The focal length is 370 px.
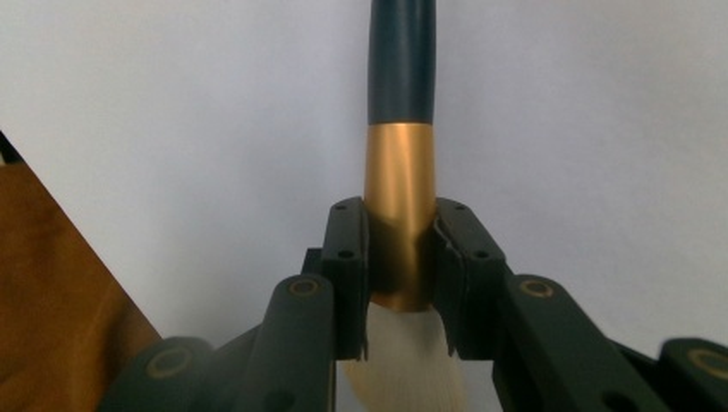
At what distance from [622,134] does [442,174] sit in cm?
5.8

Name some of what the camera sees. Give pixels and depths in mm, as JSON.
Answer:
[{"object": "brush", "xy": [399, 213], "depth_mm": 80}]

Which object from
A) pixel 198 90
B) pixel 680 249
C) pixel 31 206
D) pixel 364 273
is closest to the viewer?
pixel 364 273

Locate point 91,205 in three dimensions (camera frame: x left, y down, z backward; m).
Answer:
(0.106, 0.000, -0.145)

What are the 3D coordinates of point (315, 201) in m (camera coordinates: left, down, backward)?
(0.017, -0.001, -0.133)

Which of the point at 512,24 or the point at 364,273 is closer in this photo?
the point at 364,273

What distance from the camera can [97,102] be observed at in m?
0.143

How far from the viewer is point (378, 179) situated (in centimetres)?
8.0

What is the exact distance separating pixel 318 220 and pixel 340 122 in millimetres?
35

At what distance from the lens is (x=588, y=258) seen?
121mm

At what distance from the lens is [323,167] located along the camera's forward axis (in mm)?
132

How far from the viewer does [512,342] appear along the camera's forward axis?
0.211 ft

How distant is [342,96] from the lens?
0.130m

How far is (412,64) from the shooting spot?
0.250ft

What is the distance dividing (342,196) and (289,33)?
61mm

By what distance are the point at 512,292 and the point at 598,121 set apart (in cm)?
8.5

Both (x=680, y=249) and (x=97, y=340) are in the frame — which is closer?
(x=680, y=249)

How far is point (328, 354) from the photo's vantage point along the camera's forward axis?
51 mm
